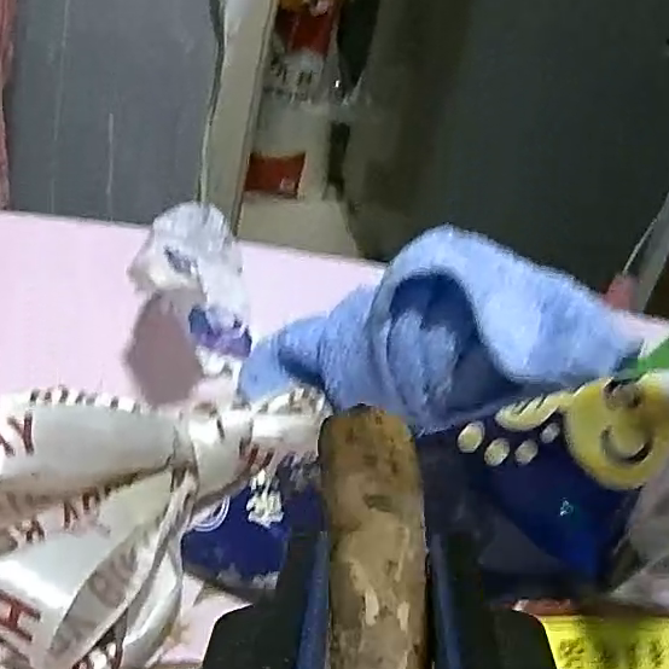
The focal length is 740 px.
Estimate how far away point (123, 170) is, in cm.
73.2
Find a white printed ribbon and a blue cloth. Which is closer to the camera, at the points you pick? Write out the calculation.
White printed ribbon: at (68, 496), depth ≈ 16.3 cm
Blue cloth: at (464, 327), depth ≈ 22.9 cm
Depths: 16.3 < 22.9
Closer: white printed ribbon
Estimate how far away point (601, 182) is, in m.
1.27
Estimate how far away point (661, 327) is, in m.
0.40
